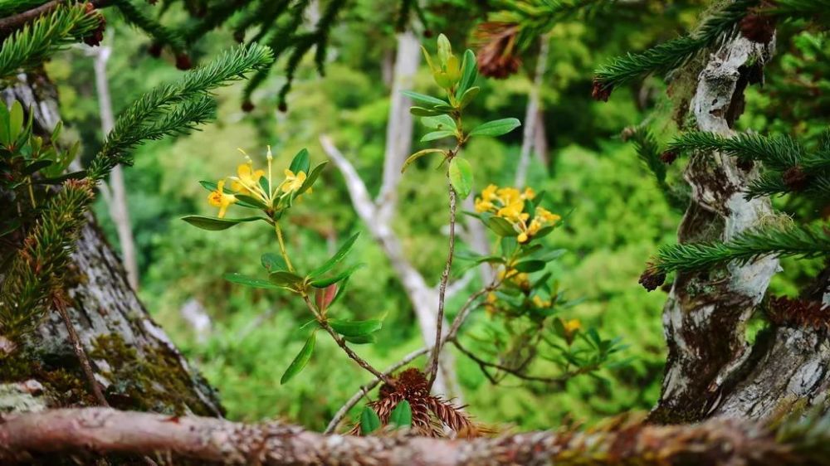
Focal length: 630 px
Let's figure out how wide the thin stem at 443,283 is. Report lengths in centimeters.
0.3 centimeters
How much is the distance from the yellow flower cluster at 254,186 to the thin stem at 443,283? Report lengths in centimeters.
13.9 centimeters
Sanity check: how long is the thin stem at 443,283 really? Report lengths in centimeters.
16.6 centimeters
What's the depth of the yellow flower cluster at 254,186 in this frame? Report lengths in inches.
15.7 inches
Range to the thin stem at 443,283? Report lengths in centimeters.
42.3 centimeters
